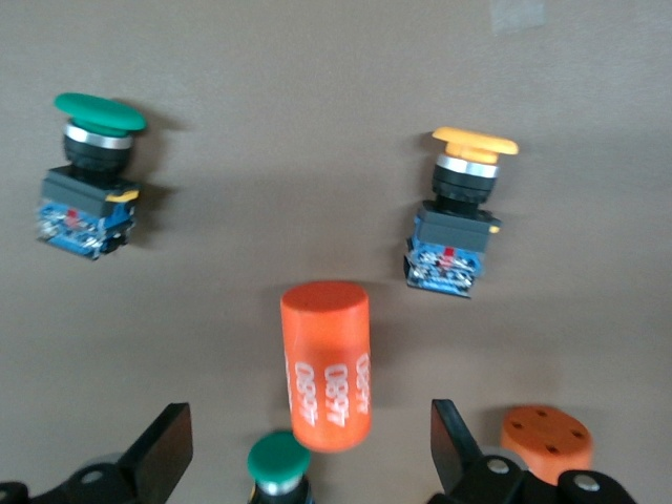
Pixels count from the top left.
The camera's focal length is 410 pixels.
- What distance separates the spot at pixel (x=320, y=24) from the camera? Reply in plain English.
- From the lens, the spot at pixel (x=320, y=24) is about 197 mm away.
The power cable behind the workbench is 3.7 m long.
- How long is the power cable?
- 3.7 m
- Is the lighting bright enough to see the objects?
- Yes, the objects are clearly visible in fairly even light.
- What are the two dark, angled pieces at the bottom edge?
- They are the fingers of a gripper.
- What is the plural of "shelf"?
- The plural of "shelf" is "shelves".
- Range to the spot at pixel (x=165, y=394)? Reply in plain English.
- The estimated depth of the spot at pixel (x=165, y=394) from the camera is 267 mm.
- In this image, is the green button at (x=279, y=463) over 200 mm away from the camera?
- yes
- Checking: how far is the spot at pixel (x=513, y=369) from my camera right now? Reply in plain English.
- The distance from the camera to the spot at pixel (x=513, y=369) comes out to 240 mm.
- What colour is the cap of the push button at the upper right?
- The cap is yellow.
